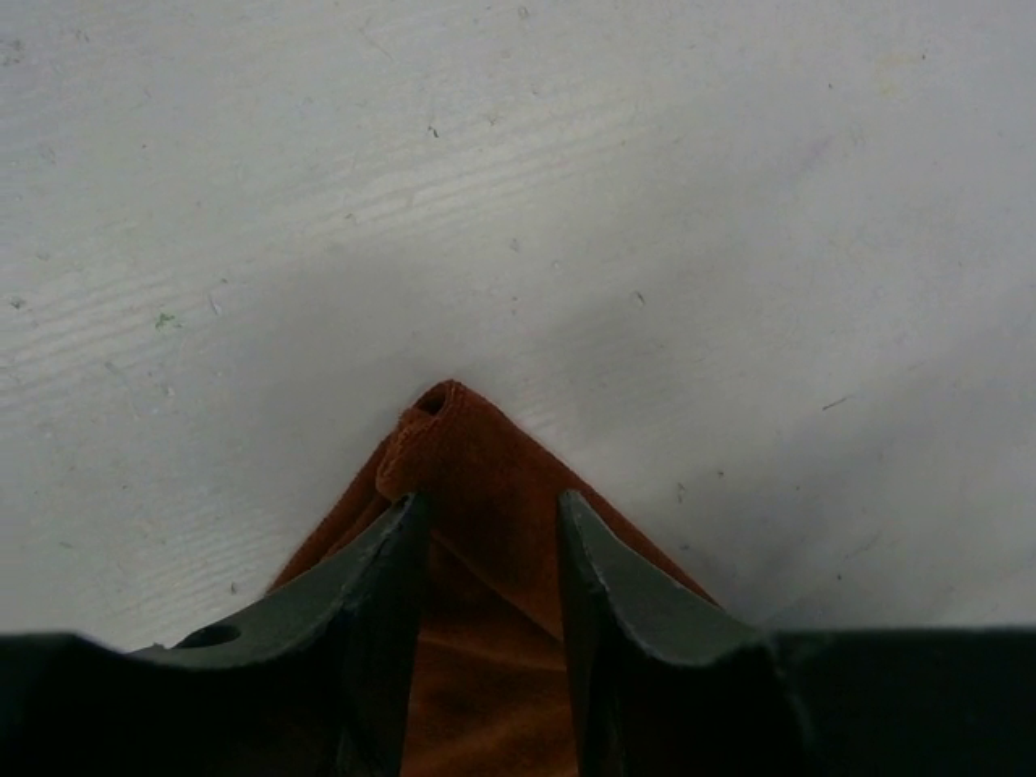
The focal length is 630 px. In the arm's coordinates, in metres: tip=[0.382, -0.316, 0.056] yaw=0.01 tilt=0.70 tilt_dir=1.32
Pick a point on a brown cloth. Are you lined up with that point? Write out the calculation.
Brown cloth: at (491, 716)
Where the gripper would land if lowered straight down: (474, 461)
Error right in the picture ≈ 0.005 m
Error up in the picture ≈ -0.083 m
Picture right, in the arm's axes = (cos(yaw), sin(yaw)) = (cos(0.01), sin(0.01)) = (1.000, 0.010)
Picture up, in the arm's axes = (-sin(yaw), cos(yaw)) = (-0.010, 1.000)
Move = error right * picture right + error up * picture up = 0.005 * (1.000, 0.010) + (-0.083) * (-0.010, 1.000) = (0.006, -0.083) m
Target = tip + move = (0.382, -0.316) + (0.006, -0.083) = (0.388, -0.399) m
Length of the move = sqrt(0.006^2 + (-0.083)^2) = 0.083 m
Lined up (within 0.02 m)? 0.083 >= 0.02, so no
